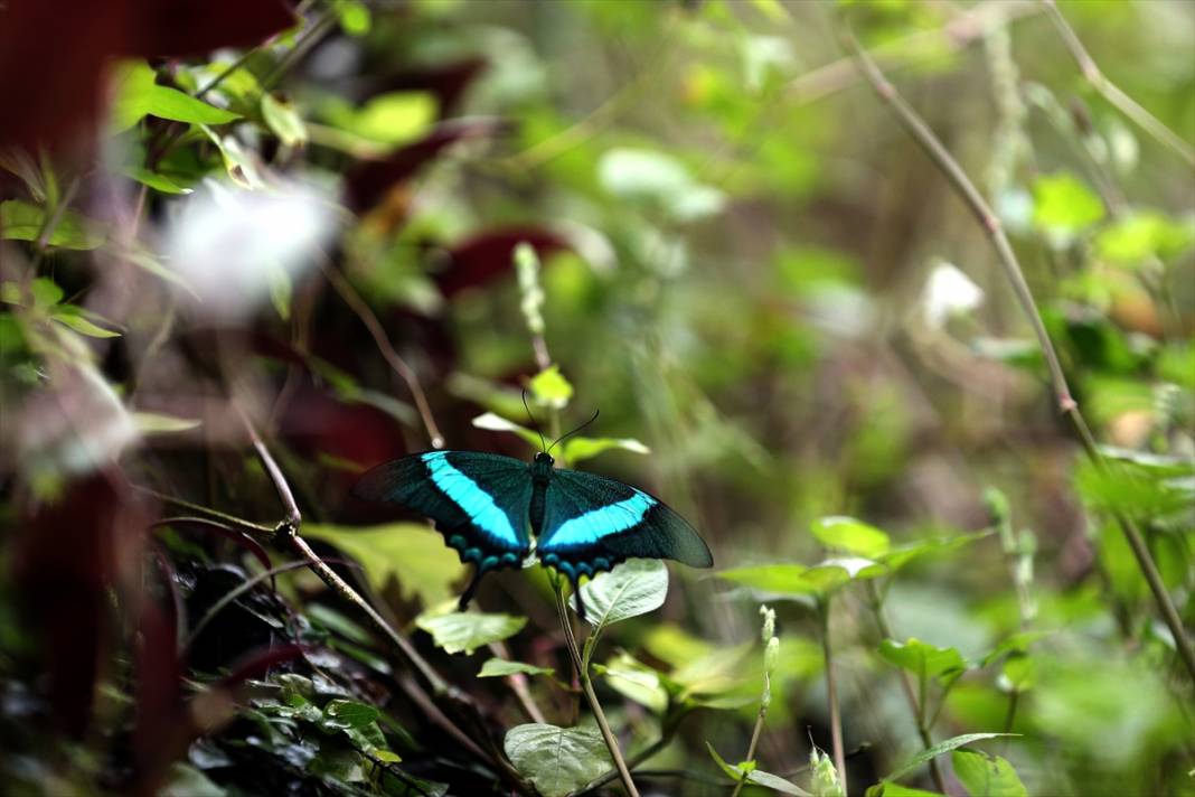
The distance from the camera to the spot at (x=252, y=255) comes out to 310 mm.
A straight line from the green leaf at (x=398, y=556) to the butterfly at (x=535, y=508) would be 51 mm long.
Measured from the camera, the butterfly at (x=535, y=508) is 269 mm away.
Comparing the green leaf at (x=398, y=556) and the spot at (x=88, y=638), the smaller distance from the camera belongs to the spot at (x=88, y=638).
Checking the spot at (x=62, y=128) against the spot at (x=338, y=441), the farther from the camera turns out to be the spot at (x=338, y=441).
The spot at (x=62, y=128) lies at a distance from the dry stick at (x=384, y=348) of about 137 mm.
